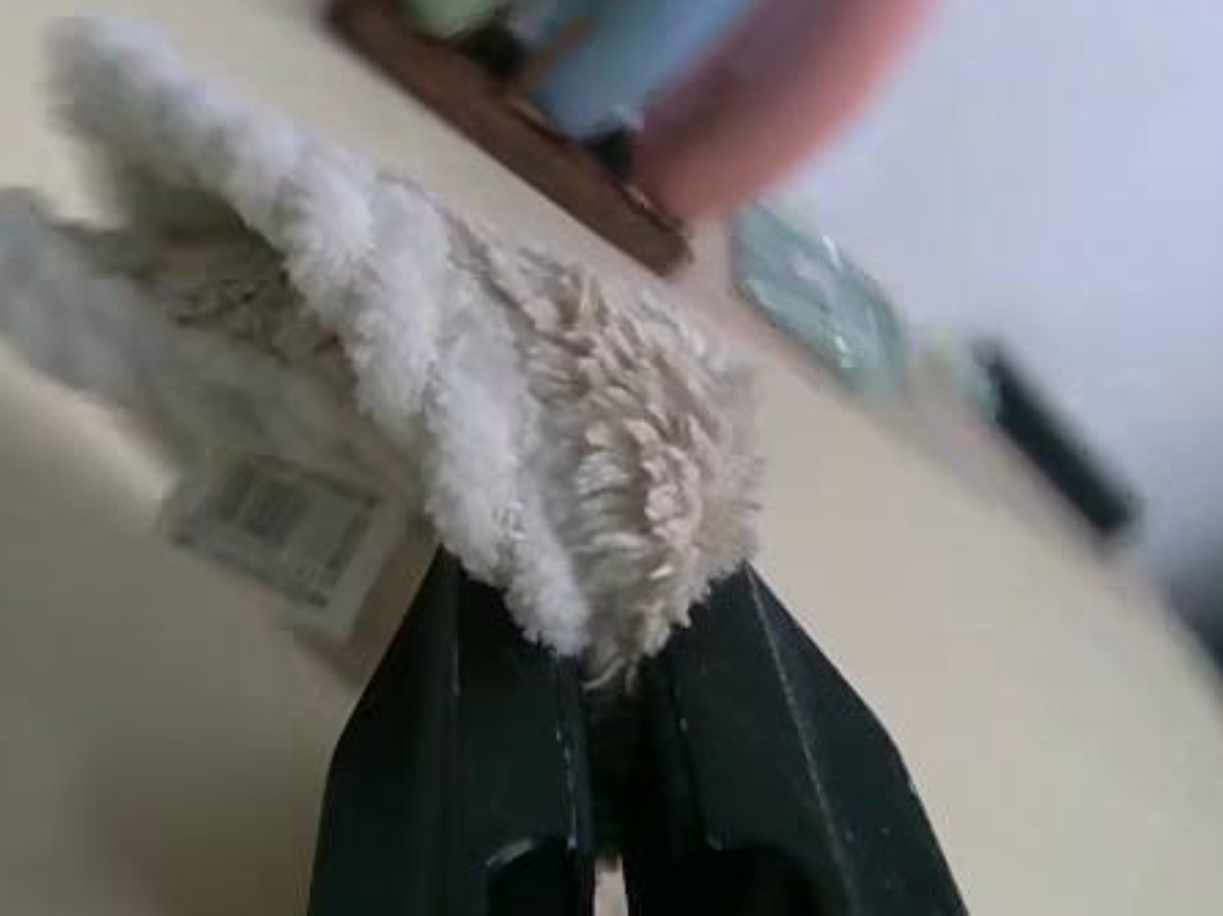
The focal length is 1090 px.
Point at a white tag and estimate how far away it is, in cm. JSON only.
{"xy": [313, 536], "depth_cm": 10.0}
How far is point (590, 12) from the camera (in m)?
0.455
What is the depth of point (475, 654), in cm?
6.6
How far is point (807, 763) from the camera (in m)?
0.063
